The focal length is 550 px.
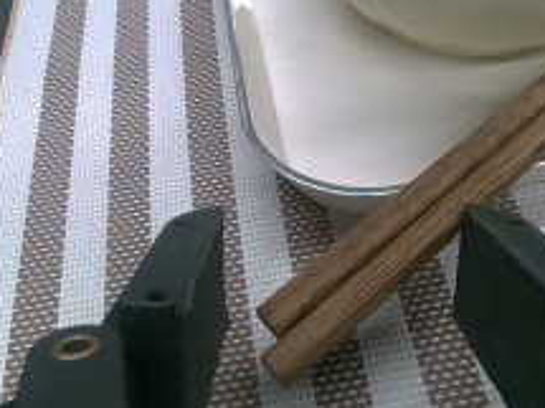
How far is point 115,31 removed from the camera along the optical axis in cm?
19.1

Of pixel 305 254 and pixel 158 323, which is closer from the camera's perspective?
pixel 158 323

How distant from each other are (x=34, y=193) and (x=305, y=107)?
79mm

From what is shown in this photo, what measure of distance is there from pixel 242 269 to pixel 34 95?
0.096 m

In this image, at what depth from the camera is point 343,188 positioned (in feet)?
0.391

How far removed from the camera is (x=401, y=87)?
6.12 inches

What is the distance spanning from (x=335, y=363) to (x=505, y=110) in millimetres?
63

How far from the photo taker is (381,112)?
0.151 m

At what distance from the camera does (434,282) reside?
12.4 cm

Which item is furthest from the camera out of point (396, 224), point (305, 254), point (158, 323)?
point (305, 254)

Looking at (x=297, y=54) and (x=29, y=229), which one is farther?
(x=297, y=54)

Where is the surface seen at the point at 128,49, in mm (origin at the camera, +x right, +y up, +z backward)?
(-48, 51, -184)

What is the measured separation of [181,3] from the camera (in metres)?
0.195

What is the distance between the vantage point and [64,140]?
0.164 metres

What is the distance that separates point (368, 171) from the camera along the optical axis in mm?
141

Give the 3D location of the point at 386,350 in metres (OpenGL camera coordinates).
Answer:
(0.025, -0.032, -0.117)

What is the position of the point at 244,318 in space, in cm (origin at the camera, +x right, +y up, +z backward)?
(-0.6, -2.6, -12.5)

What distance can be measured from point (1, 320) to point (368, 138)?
0.102 m

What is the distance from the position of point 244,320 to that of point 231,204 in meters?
0.033

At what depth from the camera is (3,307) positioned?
134 millimetres

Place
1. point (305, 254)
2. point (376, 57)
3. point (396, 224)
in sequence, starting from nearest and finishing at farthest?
point (396, 224) < point (305, 254) < point (376, 57)

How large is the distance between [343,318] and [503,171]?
0.042 m

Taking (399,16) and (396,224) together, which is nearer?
(396,224)
